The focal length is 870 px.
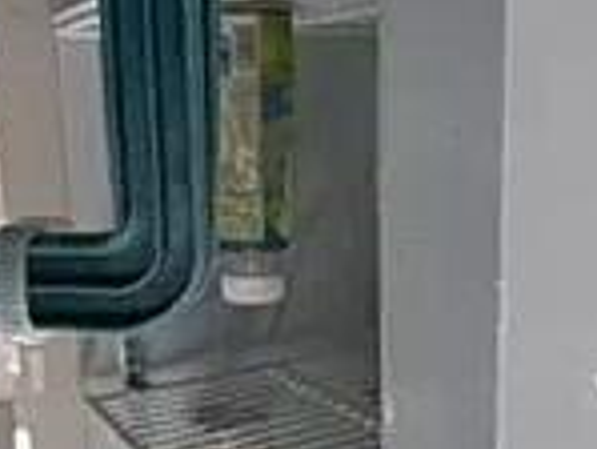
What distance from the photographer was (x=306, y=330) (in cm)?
76.8

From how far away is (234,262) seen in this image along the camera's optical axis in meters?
0.533

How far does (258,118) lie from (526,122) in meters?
0.338

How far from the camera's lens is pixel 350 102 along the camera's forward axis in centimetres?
76.3

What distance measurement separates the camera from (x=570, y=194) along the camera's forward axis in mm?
198

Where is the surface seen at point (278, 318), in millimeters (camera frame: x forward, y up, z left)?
(756, -83, 19)

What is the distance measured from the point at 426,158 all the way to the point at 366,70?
57.4cm

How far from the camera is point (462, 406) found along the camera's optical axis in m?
0.202

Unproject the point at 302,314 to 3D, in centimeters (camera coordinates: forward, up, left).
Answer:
(76.6, -8.0, -0.2)

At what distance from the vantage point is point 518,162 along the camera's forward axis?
189 millimetres

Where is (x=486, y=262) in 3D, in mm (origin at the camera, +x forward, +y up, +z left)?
(194, -9, -41)

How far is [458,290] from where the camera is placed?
200mm

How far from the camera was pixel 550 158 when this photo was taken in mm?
194

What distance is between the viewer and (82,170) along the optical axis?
0.668m
